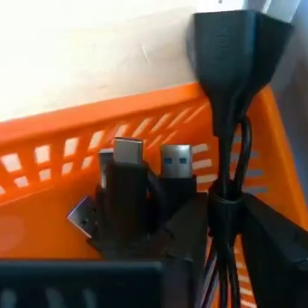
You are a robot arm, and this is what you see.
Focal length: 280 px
Relative to the jaws and in their own frame, the black connector located at (229, 53) is 0.0 cm to the right, 5.6 cm up and 0.5 cm back.
